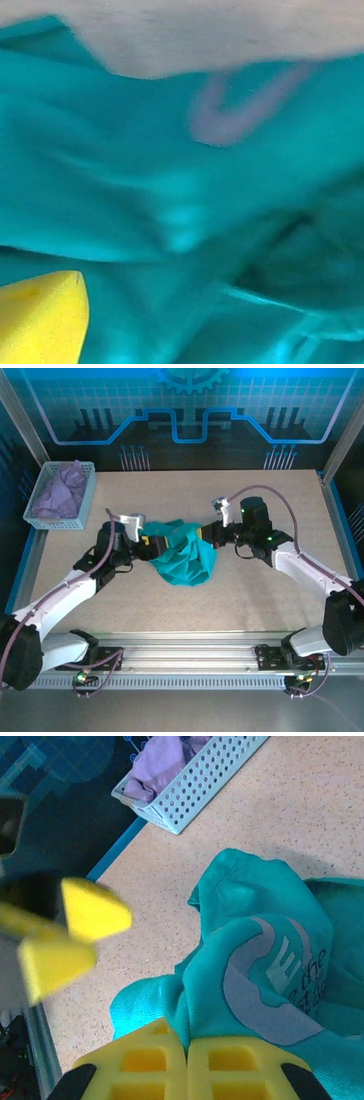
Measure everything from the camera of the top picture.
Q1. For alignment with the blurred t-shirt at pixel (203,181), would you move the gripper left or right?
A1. Left!

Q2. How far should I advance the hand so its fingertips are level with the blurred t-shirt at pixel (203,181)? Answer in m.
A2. 0.062 m ahead.

